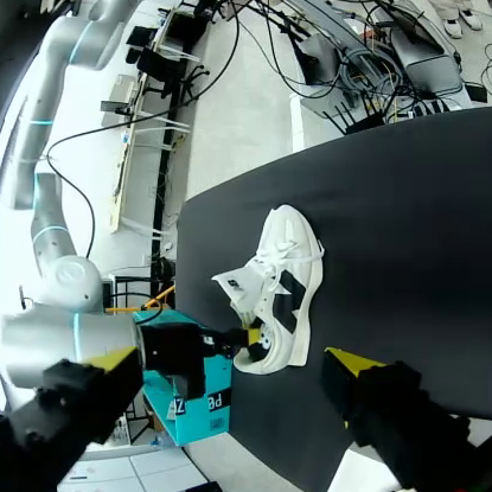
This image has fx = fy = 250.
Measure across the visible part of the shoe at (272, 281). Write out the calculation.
Physical span ≈ 23.0 cm
Opposite edges: (261, 236), (292, 364)
Span in pixels = √((292 - 261)² + (364 - 236)²) = 132 px
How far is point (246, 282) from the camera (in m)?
0.386
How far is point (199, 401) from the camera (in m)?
0.540
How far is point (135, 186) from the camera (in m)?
3.233
